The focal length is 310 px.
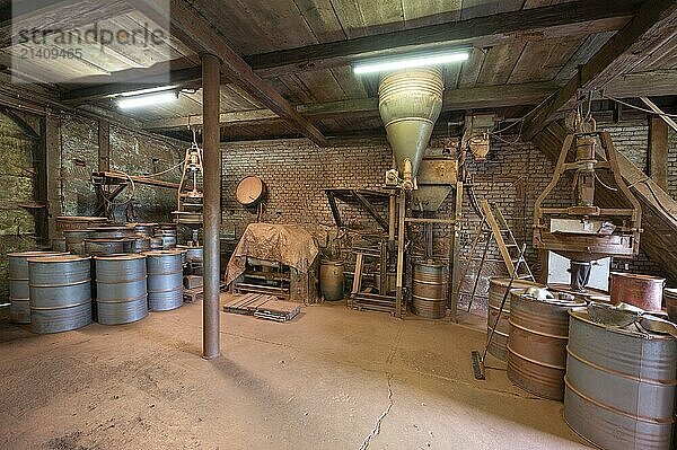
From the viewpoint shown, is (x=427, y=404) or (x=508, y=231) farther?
(x=508, y=231)

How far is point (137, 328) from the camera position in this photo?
161 inches

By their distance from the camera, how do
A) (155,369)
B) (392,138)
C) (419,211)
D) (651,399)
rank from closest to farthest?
(651,399) < (155,369) < (392,138) < (419,211)

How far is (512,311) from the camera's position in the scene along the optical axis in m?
3.00

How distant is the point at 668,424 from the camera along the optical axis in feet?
6.61

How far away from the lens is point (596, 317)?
2.26 metres

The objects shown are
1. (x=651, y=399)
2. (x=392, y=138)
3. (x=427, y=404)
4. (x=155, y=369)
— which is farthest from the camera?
(x=392, y=138)

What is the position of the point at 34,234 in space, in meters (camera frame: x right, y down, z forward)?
(-4.93, 0.15, 5.09)

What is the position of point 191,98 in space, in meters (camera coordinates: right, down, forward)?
(-2.42, -2.07, 5.15)

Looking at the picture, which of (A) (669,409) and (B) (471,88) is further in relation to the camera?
(B) (471,88)

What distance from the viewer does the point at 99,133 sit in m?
5.83

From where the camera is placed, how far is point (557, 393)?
2.68 meters

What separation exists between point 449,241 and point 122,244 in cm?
542

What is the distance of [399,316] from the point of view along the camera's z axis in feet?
16.2

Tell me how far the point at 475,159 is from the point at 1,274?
295 inches

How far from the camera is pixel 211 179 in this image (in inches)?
130

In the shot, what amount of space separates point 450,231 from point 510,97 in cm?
247

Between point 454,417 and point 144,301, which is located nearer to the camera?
point 454,417

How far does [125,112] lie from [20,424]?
556 cm

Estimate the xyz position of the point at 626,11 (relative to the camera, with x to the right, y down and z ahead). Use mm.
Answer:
(2306, -1705, 2510)

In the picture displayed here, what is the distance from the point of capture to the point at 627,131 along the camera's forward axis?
4.97 m

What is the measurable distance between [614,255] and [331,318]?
3.48 metres

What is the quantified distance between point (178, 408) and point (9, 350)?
245 centimetres
